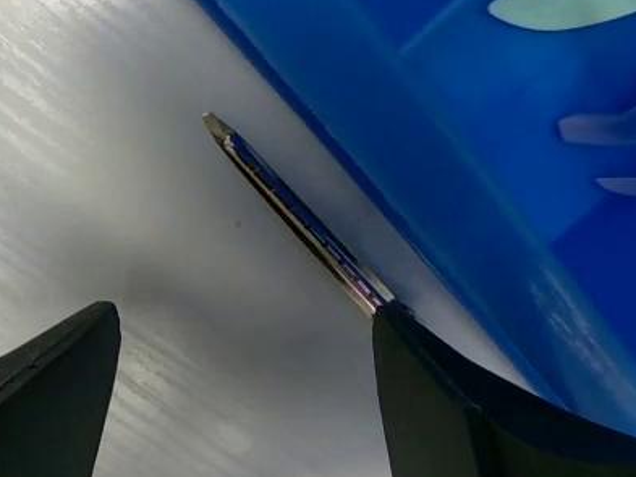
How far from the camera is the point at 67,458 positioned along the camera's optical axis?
0.110 meters

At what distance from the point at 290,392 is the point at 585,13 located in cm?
11.9

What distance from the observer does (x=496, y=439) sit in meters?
0.076

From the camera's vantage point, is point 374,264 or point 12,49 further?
point 374,264

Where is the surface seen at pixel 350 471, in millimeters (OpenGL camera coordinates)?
(9, -69, -188)

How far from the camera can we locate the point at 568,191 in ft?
0.555

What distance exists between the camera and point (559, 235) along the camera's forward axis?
0.571 feet

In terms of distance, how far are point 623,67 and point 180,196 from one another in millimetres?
112

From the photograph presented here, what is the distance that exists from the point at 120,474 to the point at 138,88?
4.11 inches

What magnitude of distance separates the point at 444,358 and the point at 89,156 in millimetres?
90

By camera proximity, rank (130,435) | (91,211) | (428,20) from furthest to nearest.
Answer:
(130,435) > (91,211) > (428,20)

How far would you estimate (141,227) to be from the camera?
15.1 centimetres

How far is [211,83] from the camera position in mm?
144

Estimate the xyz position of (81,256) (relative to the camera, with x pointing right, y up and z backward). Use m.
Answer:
(-0.057, -0.004, -0.150)

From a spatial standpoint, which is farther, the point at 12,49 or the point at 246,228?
the point at 246,228

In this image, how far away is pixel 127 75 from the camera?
0.139 metres

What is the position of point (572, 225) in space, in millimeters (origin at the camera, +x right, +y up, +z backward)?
(67, 3, -174)

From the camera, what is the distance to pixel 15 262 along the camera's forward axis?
0.480 ft

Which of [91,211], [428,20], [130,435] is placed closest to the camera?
[428,20]

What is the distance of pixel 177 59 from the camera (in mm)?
141

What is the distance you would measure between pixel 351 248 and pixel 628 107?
0.077m
